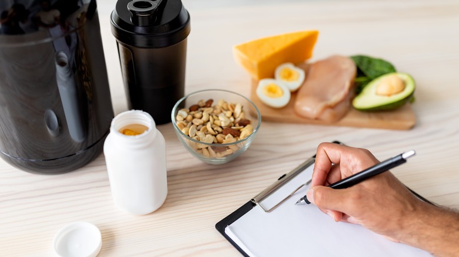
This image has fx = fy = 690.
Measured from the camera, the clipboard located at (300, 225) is 78.3 centimetres away.
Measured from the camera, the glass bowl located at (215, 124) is 86.7 centimetres away.
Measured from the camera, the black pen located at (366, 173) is 71.9 centimetres away.
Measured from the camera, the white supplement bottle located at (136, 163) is 73.6 centimetres away.
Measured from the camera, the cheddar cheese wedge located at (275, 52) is 97.1 centimetres away.
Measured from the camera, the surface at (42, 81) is 73.5 centimetres away.
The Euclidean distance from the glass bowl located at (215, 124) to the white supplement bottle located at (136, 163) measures 16.1 centimetres.
